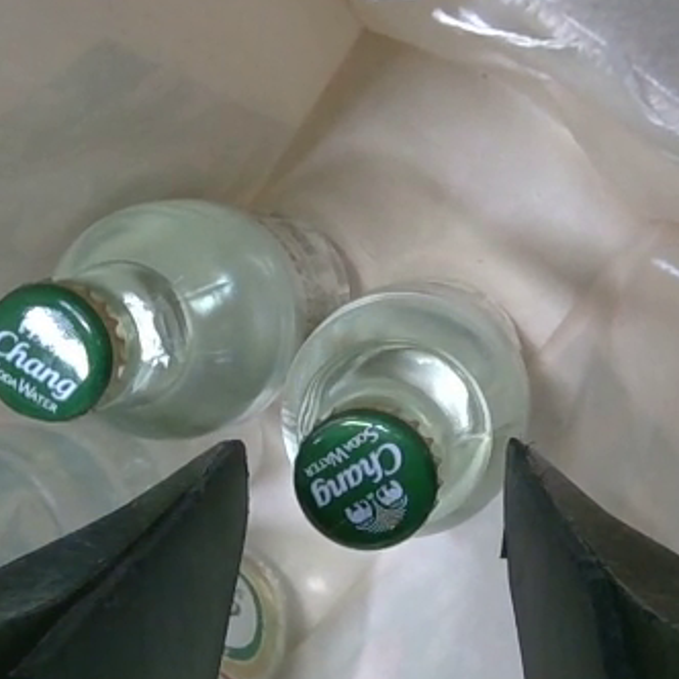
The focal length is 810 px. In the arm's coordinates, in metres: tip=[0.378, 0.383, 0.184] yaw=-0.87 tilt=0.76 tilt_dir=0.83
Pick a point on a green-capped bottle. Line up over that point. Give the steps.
Green-capped bottle: at (168, 324)
Where the gripper would land: (371, 460)
Error right in the image ~ -0.048 m
Error up in the image ~ 0.024 m
Image right, in the arm's axes = (cos(yaw), sin(yaw)) = (cos(-0.87), sin(-0.87)) = (0.645, -0.764)
Image up, in the arm's axes = (-sin(yaw), cos(yaw)) = (0.764, 0.645)
Move = error right * image right + error up * image up = -0.048 * (0.645, -0.764) + 0.024 * (0.764, 0.645) = (-0.013, 0.052) m
New position = tip + move = (0.378, 0.383) + (-0.013, 0.052) = (0.365, 0.435) m
Length of the move = sqrt((-0.013)**2 + 0.052**2) = 0.054 m
Lined up already (within 0.02 m)? 0.054 >= 0.02, so no
